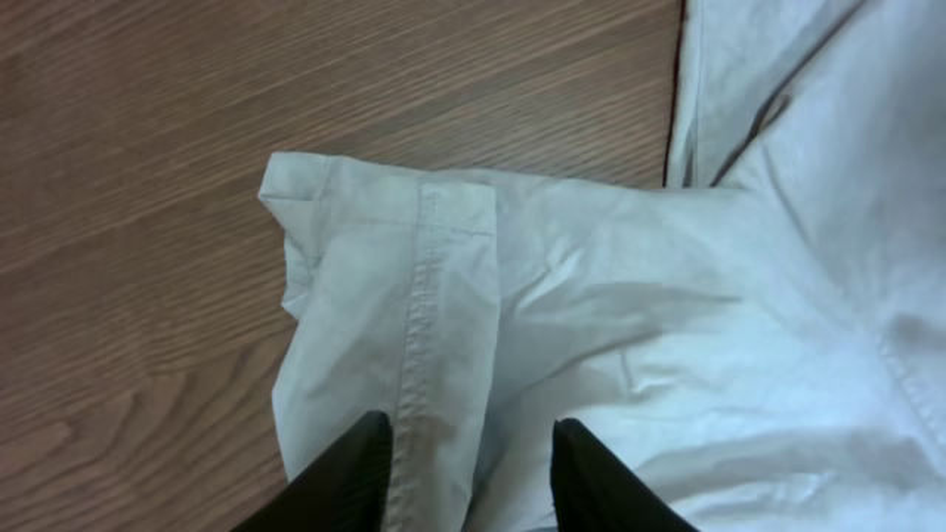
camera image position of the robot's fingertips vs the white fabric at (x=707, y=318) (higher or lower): Lower.
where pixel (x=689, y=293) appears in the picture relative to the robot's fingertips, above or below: Above.
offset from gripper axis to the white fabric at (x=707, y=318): Right: 0.102 m, down: 0.040 m.
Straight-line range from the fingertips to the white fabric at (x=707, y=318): 0.154 m.
